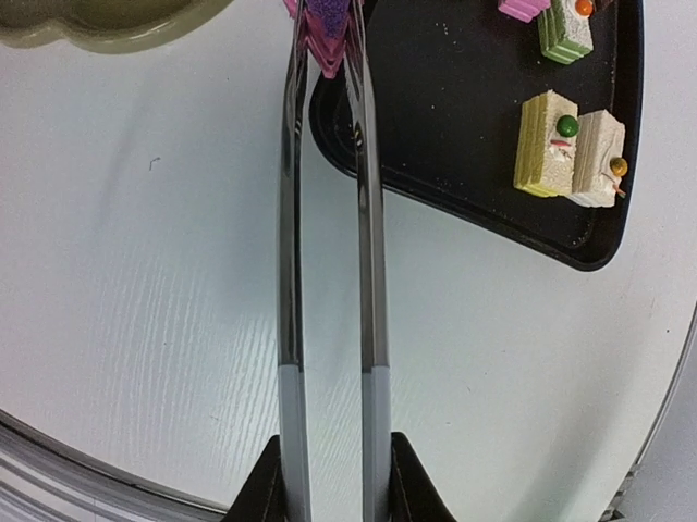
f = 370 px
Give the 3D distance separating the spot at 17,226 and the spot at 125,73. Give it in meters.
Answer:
0.131
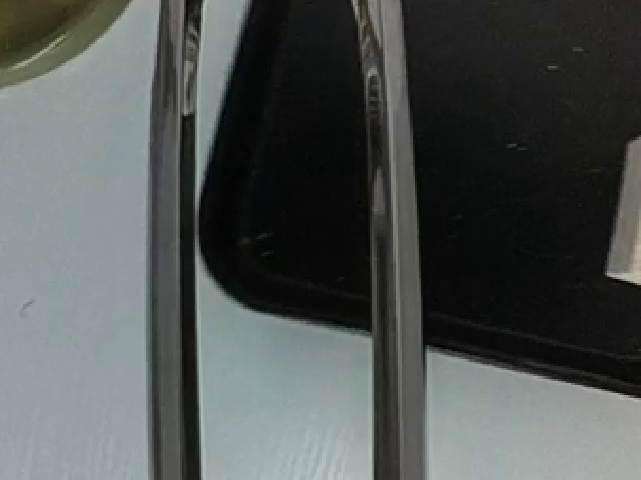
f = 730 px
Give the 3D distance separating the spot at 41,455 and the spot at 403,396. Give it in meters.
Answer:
0.304
